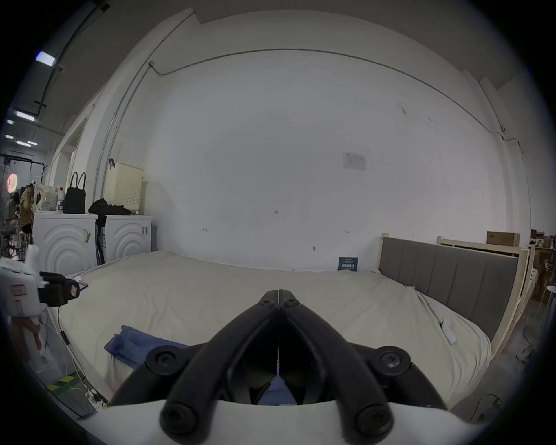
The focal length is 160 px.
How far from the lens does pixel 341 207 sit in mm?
1311

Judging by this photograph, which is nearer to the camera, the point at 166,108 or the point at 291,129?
the point at 291,129

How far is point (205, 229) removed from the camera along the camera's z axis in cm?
143.3

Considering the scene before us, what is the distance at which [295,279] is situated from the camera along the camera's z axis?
1.051 m

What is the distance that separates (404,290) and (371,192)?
87.5 cm

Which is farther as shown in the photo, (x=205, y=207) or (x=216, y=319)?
(x=205, y=207)

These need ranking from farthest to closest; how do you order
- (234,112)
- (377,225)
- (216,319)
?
(234,112) > (377,225) > (216,319)

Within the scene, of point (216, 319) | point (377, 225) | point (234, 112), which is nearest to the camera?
point (216, 319)

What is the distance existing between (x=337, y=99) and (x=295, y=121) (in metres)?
0.539

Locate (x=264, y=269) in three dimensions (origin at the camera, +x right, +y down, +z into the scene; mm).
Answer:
(-107, 366, 1248)

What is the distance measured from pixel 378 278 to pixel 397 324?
626 millimetres

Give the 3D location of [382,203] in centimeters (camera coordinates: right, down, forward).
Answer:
(92.9, -17.2, 127.2)

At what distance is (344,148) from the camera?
1.303 m

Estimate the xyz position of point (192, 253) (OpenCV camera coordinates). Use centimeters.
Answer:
(-83.3, 30.4, 145.1)

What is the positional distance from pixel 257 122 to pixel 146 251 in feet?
5.472

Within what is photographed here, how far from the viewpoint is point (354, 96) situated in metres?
1.275

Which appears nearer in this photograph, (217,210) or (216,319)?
(216,319)

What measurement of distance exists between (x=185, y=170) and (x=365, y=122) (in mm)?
1875

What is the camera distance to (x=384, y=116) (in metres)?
1.242

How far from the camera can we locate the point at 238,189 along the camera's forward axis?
1399mm

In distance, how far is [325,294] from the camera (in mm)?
814

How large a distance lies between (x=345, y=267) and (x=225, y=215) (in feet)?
3.763

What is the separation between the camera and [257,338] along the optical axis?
0.218 feet
